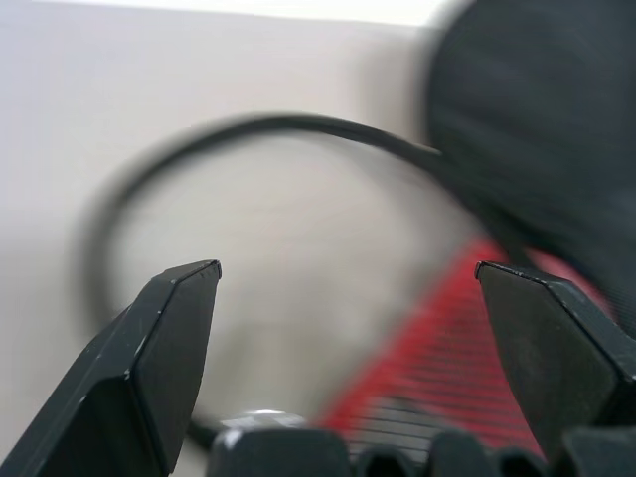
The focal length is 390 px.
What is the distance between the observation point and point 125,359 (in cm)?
6.1

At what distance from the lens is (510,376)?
0.287 feet

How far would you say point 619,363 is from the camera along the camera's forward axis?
61 mm

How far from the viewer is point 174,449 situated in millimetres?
70

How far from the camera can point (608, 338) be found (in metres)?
0.065

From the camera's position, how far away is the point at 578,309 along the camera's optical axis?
0.071 meters

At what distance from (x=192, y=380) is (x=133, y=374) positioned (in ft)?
0.071

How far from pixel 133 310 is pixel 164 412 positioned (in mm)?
19

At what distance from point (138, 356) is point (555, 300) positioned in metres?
0.075

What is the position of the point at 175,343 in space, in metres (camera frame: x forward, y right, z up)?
(0.072, -0.026, -0.019)

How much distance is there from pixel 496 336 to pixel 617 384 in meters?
0.036

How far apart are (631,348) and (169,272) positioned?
90 mm

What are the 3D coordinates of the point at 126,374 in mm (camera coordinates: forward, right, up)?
(58, -29, -20)

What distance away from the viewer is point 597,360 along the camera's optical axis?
0.063 meters

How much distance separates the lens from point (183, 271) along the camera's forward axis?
8.9 cm

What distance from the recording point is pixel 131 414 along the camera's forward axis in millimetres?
61

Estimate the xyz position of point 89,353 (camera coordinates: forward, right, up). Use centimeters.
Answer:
(6.3, -3.7, -1.8)
